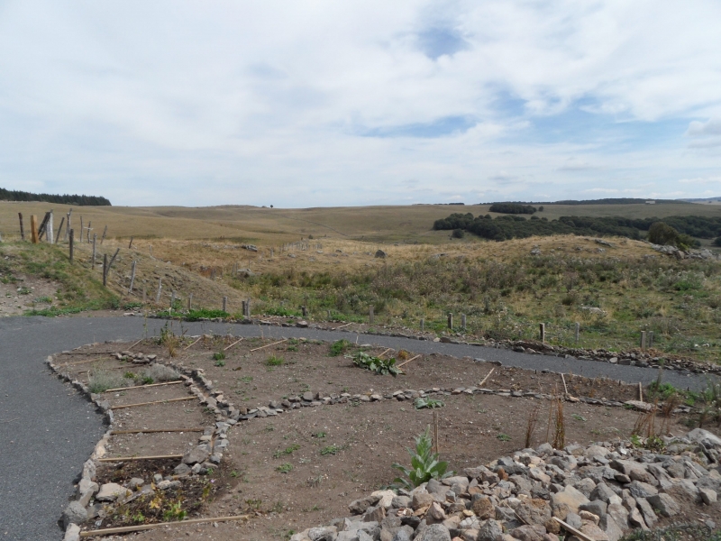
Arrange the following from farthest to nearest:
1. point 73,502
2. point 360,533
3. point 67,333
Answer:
point 67,333
point 73,502
point 360,533

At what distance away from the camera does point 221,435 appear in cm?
667

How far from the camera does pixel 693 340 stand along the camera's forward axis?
14555 millimetres

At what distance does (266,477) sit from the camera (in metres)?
5.61

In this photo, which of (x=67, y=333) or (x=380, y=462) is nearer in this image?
(x=380, y=462)

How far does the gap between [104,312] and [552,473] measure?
16.6 metres

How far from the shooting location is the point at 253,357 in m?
11.1

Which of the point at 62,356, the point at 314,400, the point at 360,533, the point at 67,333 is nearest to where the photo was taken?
the point at 360,533

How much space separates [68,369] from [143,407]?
3376 millimetres

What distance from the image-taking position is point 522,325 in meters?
17.0

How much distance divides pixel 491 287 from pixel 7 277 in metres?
20.8

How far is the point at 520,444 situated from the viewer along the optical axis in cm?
640

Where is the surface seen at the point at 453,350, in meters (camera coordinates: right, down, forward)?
(2.42, 2.07, 12.80)

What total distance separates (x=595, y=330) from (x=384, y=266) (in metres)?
17.7

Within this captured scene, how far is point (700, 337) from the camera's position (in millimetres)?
15008

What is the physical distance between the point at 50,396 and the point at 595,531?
865 centimetres

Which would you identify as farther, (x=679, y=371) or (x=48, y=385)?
(x=679, y=371)

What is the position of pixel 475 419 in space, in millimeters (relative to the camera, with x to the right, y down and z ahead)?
(1719, 2232, 7395)

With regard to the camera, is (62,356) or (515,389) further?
(62,356)

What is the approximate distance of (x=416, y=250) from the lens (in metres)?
45.4

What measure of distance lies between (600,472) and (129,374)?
839cm

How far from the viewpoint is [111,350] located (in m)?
11.9

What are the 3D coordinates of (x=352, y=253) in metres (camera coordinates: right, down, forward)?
(-0.68, -1.47, 43.66)
